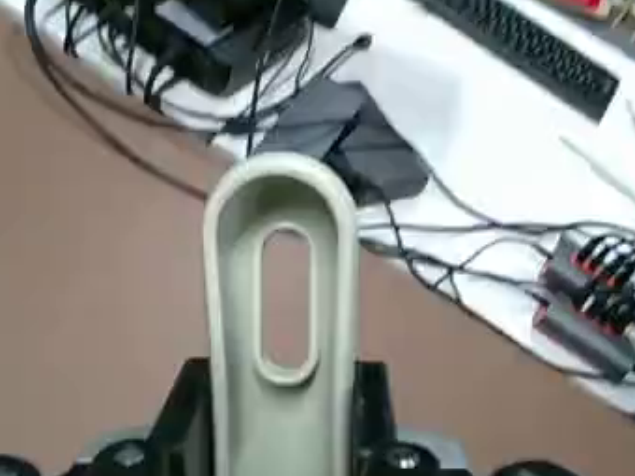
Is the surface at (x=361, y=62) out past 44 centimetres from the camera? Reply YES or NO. YES.
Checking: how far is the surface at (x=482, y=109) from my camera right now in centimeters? 92.5 centimetres.
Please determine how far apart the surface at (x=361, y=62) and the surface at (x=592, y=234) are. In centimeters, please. 34.6 centimetres.
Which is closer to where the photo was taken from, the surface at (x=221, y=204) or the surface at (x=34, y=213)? The surface at (x=221, y=204).
